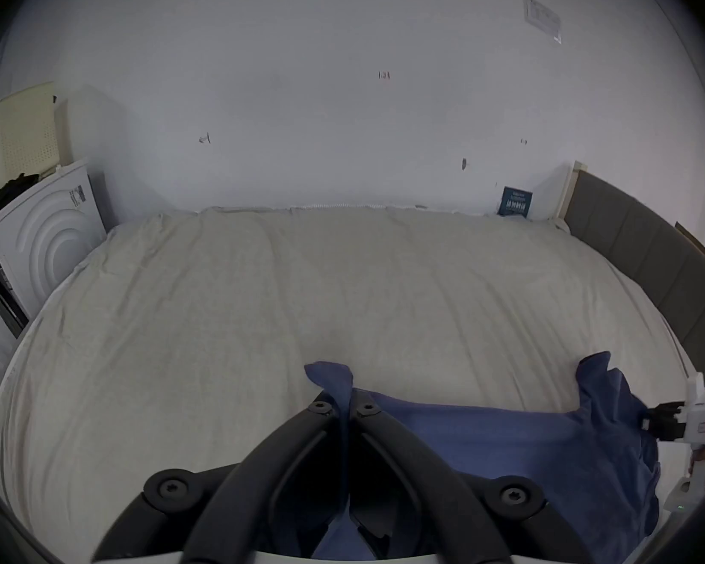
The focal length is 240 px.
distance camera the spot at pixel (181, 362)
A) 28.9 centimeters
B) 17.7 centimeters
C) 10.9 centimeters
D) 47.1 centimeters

A

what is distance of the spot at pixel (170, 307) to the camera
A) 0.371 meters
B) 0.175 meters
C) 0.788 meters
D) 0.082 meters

A

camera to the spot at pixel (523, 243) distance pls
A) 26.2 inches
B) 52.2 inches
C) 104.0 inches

A

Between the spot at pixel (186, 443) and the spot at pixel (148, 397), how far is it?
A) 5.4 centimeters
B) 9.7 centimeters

B

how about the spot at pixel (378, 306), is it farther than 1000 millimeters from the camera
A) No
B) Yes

A

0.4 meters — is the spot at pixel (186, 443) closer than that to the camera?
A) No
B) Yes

B

